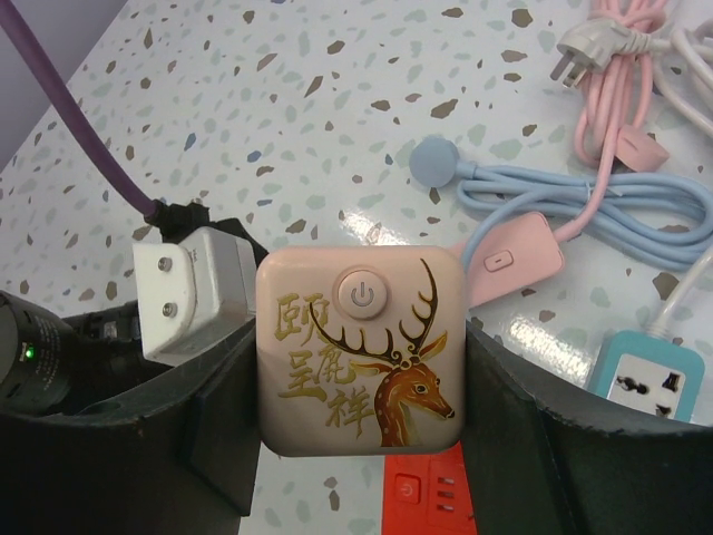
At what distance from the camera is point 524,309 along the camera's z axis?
311 mm

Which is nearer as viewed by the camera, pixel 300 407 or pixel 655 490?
pixel 655 490

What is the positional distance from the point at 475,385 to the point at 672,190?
10.12 inches

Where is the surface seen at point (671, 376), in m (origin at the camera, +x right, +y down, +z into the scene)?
(0.174, 0.058, 0.246)

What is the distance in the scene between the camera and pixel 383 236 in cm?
36.2

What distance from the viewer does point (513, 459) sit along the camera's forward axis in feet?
0.28

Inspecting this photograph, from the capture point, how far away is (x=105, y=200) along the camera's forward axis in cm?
48.7

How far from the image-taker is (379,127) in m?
0.39

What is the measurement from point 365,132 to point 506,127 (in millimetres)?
121

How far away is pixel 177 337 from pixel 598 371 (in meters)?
0.24

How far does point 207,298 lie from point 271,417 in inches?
2.62

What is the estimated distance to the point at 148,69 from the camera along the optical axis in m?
0.52

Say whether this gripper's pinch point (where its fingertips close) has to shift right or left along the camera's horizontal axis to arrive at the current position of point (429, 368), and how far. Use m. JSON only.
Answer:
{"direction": "right", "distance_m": 0.018}

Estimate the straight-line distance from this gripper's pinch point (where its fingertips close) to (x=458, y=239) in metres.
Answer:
0.21

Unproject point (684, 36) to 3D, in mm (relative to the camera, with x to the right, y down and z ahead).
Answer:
(221, -165, 300)

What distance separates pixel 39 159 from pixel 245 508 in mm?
613

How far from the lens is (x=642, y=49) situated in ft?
0.95

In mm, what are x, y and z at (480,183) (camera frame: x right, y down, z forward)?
(86, -68, 328)

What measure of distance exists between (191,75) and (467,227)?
0.37 m

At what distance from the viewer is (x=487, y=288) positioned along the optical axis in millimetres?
288

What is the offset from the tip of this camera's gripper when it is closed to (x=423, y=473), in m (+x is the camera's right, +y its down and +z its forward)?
(0.031, 0.082, 0.071)

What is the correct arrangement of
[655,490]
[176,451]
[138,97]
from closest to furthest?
[655,490], [176,451], [138,97]

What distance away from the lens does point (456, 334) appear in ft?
0.38

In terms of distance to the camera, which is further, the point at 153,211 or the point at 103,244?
the point at 103,244

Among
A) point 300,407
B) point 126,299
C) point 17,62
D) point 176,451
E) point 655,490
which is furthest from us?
point 17,62

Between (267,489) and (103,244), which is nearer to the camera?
(267,489)

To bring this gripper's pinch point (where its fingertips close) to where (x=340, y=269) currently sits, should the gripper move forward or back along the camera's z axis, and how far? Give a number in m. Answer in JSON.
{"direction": "back", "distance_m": 0.036}
